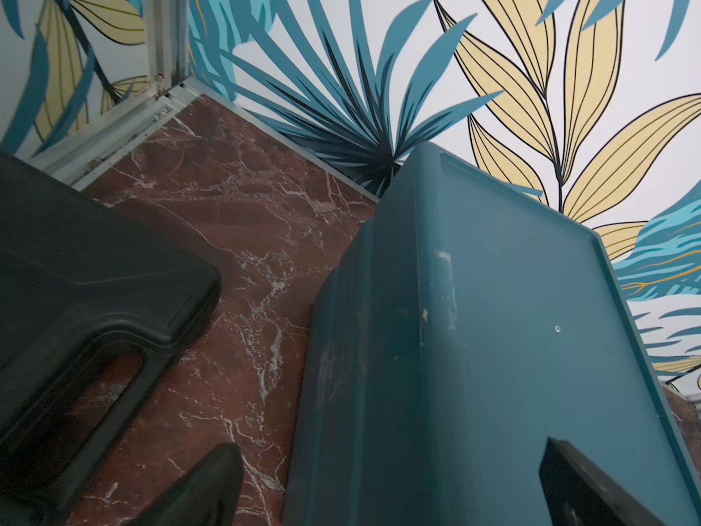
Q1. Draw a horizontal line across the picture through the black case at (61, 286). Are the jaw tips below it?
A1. Yes.

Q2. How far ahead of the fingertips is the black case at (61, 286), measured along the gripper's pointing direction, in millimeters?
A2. Approximately 119 mm.

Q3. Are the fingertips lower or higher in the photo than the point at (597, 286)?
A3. Lower.

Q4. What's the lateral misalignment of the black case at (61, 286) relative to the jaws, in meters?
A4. Left by 0.215 m.

